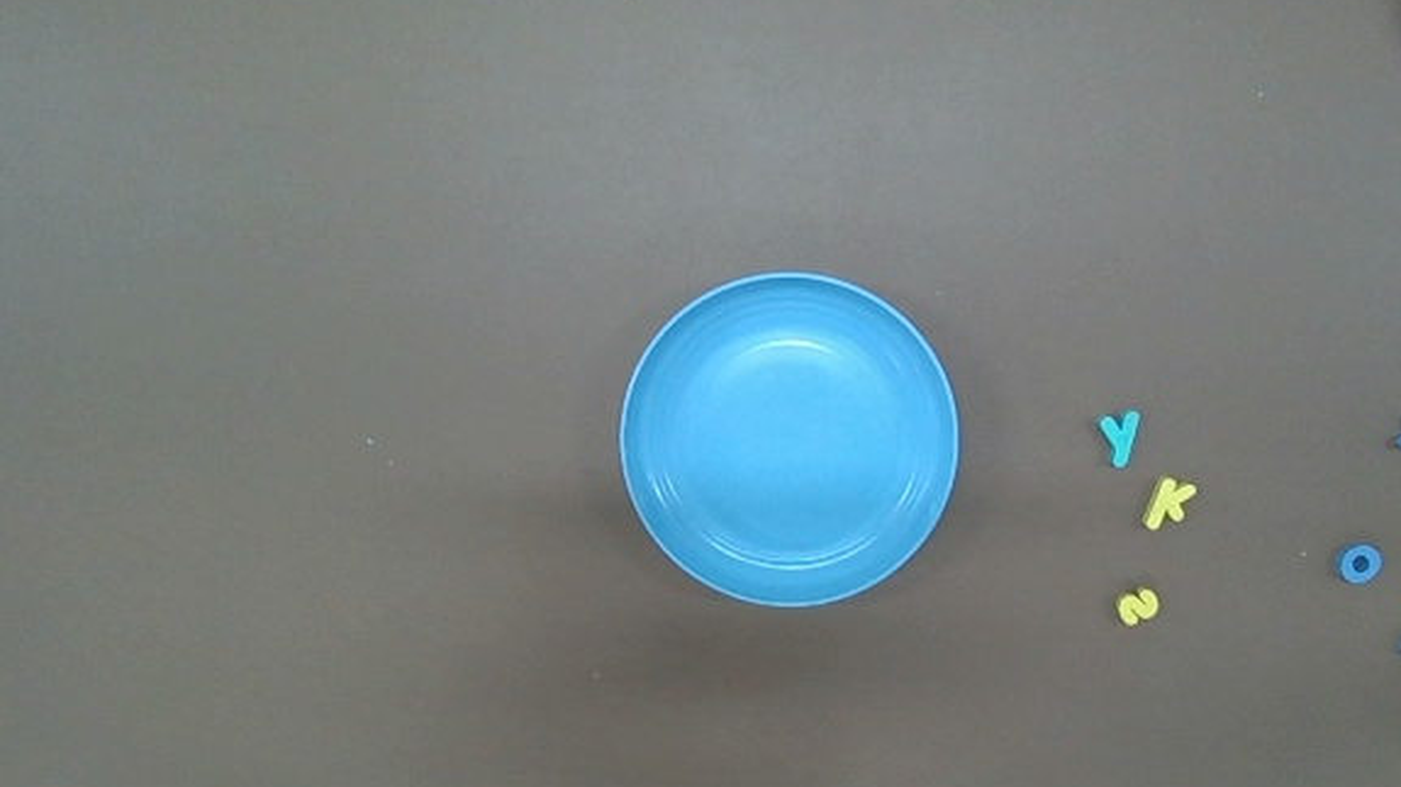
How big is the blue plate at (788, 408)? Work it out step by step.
True span ≈ 19.5 cm
Edge pixels: (622, 439), (956, 439)
Span in the image = 956 - 622 = 334 px
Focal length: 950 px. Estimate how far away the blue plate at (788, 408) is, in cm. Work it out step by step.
Depth = focal length · true span / span in the image = 950 · 19.5 / 334 = 55.5 cm
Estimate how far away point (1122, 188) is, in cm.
54.5
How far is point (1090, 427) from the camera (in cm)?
57.5
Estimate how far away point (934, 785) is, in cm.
62.7
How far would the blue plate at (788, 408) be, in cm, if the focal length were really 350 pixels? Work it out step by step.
Depth = focal length · true span / span in the image = 350 · 19.5 / 334 = 20.4 cm
